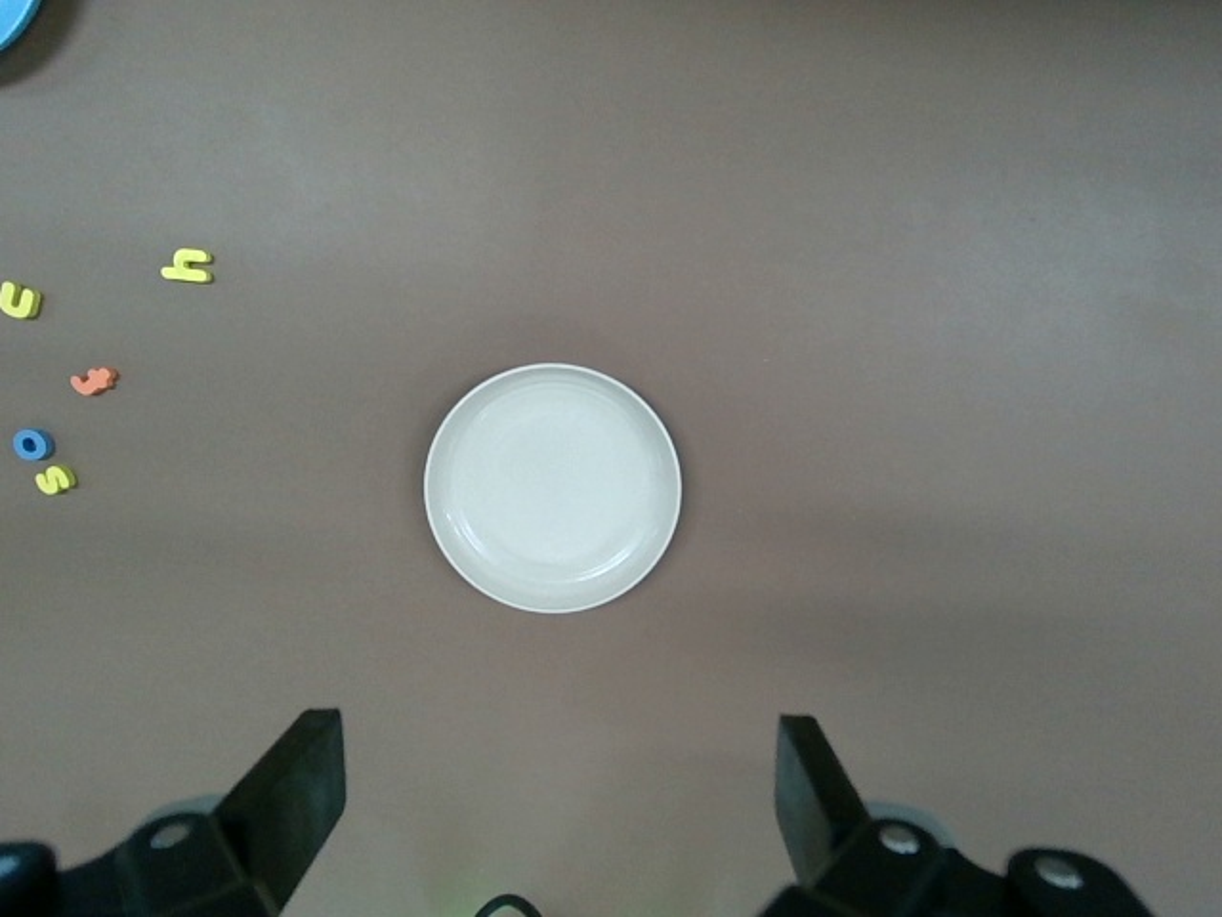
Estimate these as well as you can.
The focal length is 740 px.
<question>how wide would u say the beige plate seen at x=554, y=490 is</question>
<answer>20.1 centimeters</answer>
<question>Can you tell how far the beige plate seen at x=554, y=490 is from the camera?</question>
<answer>59.3 centimeters</answer>
